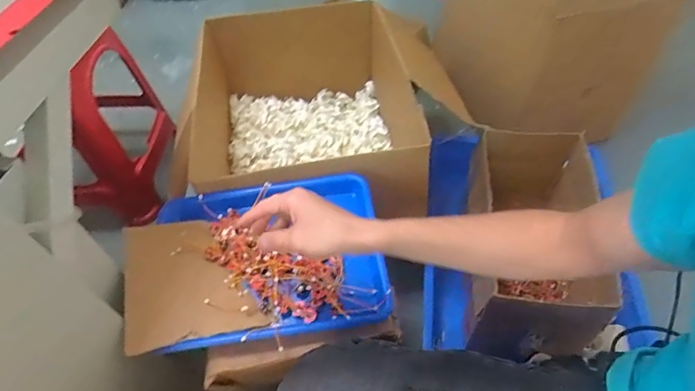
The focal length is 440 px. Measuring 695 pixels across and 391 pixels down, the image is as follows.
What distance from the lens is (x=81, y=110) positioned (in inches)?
36.56

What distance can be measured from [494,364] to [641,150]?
60.10 inches

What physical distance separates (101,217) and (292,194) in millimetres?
819

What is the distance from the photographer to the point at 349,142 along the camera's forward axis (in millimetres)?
1140

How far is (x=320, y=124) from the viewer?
45.79 inches

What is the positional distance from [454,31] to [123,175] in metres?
1.00

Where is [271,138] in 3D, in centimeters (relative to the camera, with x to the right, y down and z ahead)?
(-19.0, -14.4, 109.5)

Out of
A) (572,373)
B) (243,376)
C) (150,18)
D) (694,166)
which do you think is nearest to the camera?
(694,166)

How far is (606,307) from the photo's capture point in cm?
64.3

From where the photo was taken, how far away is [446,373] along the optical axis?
43.2 cm

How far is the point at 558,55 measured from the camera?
1.19 metres

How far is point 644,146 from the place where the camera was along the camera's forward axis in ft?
5.31

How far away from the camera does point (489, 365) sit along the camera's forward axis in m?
0.47

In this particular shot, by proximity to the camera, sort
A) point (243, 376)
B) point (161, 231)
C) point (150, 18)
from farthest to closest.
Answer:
point (150, 18)
point (161, 231)
point (243, 376)

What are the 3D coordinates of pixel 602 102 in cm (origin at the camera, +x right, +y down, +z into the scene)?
(82.8, -30.2, 141.2)

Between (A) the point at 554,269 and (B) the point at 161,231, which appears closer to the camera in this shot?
(A) the point at 554,269

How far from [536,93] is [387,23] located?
0.60 m

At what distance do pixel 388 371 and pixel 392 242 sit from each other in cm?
12.6

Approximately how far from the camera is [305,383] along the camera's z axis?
1.293 ft

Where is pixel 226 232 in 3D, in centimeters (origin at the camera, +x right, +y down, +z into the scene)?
(-18.1, 5.6, 65.3)

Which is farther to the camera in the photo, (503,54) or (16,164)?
(503,54)

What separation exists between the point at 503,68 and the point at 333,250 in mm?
1069

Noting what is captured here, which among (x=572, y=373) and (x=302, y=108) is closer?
(x=572, y=373)
